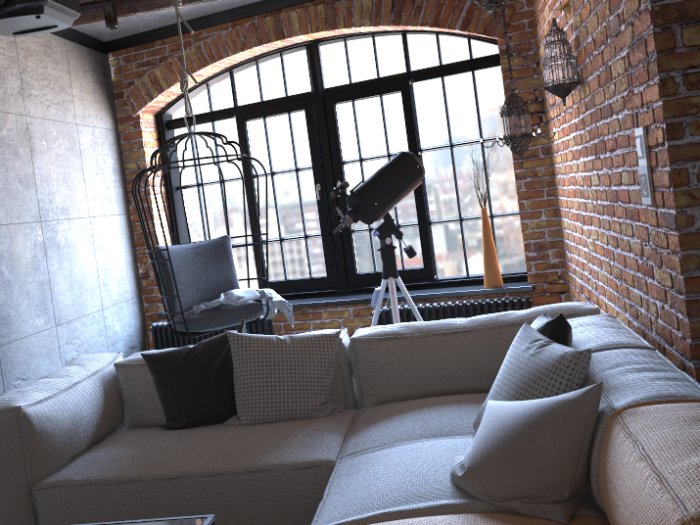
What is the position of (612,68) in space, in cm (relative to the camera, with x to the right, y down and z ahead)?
(97, -72, 326)

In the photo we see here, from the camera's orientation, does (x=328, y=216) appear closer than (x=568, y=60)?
No

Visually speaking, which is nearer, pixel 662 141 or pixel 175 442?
pixel 662 141

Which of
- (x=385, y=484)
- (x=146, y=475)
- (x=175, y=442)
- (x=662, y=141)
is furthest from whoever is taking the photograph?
(x=175, y=442)

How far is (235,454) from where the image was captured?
3.09m

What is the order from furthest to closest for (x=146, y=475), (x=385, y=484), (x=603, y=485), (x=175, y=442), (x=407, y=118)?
(x=407, y=118) > (x=175, y=442) > (x=146, y=475) > (x=385, y=484) > (x=603, y=485)

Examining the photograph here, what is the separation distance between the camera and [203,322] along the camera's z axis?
4841 mm

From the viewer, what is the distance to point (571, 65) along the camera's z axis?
4.01 m

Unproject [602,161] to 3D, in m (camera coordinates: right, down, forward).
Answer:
(1.07, -0.43, 3.72)

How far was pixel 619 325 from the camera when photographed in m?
3.23

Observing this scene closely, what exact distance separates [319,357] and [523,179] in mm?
2617

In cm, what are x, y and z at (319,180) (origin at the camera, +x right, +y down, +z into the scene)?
(-23, -61, 649)

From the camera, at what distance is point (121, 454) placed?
324 centimetres

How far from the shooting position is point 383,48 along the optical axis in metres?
43.7

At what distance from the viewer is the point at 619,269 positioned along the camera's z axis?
368cm

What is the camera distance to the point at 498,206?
43510 millimetres

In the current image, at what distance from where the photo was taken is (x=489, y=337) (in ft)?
11.7

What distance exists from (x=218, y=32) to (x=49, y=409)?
3.91 metres

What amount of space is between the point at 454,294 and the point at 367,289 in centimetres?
79

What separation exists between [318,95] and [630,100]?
365cm

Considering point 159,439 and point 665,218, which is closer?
point 665,218

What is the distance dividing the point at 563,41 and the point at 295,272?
4108 centimetres

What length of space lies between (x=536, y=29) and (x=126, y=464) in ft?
12.0
